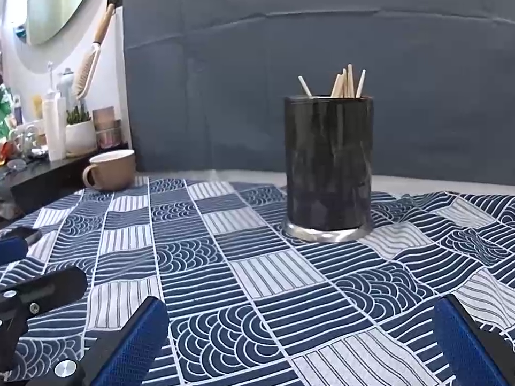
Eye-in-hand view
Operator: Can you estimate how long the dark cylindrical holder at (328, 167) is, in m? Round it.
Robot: around 0.16 m
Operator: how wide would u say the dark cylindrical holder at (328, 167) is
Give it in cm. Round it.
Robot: around 10 cm
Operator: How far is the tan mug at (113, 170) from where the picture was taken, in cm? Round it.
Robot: around 57 cm
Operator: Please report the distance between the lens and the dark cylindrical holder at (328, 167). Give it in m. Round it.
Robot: around 0.36 m
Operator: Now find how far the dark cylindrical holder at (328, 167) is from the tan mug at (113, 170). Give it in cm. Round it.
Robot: around 44 cm
